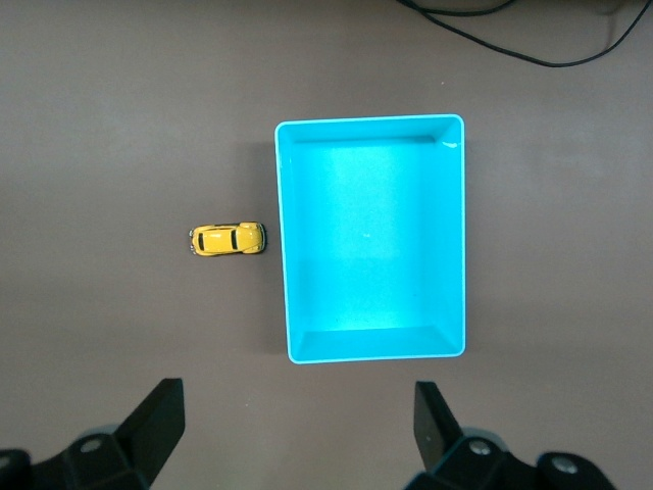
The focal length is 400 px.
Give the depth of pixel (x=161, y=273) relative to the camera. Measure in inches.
24.6 inches
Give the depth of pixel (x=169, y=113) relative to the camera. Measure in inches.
23.5 inches
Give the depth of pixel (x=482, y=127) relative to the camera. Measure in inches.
23.6 inches
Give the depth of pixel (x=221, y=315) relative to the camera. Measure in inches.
25.0 inches
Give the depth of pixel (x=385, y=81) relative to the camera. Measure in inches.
23.3 inches
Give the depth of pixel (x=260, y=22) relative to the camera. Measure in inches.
22.9 inches
